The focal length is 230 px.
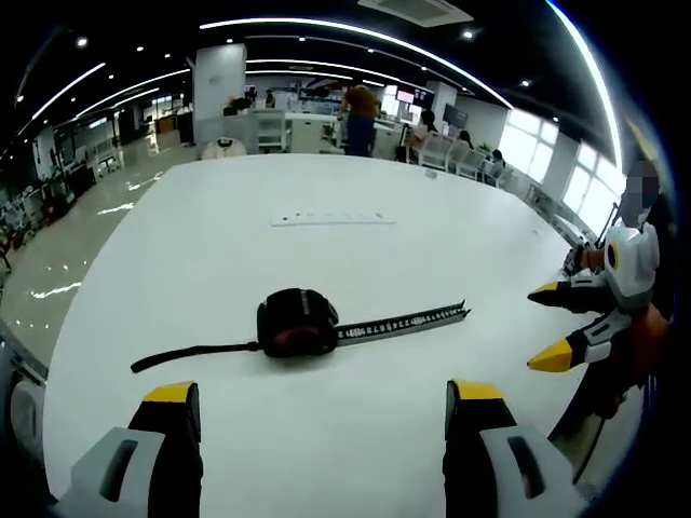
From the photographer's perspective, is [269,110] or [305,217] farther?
[269,110]

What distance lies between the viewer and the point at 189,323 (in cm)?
26.9

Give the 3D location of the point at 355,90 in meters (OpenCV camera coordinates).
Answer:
(0.317, -2.227, 2.109)

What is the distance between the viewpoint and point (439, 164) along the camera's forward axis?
8.580 ft

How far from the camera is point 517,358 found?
0.908 feet

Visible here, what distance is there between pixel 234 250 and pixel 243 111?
326.6 cm

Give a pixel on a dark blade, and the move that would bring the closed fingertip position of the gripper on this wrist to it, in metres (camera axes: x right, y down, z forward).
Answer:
(402,322), offset (0.098, 0.009, 0.191)

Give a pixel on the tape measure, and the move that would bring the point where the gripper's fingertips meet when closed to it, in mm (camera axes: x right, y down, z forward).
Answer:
(297, 322), offset (-34, -13, 95)

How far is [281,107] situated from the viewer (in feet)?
13.827

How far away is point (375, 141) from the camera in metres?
2.877

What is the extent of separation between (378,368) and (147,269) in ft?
1.377

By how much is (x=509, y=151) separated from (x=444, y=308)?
594.5 centimetres

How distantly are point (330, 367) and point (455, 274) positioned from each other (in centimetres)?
32.0

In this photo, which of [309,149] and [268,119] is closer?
[268,119]

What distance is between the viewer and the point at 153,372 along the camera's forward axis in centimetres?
20.6

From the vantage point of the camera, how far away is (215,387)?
0.705 feet

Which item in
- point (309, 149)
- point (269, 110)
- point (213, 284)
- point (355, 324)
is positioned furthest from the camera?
point (309, 149)

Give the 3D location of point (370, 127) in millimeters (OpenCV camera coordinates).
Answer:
(517, -1831, 2426)

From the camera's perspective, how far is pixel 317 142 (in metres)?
2.734

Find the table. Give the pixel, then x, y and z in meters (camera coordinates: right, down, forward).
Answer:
(325, 194), at (-0.011, -0.214, 0.597)
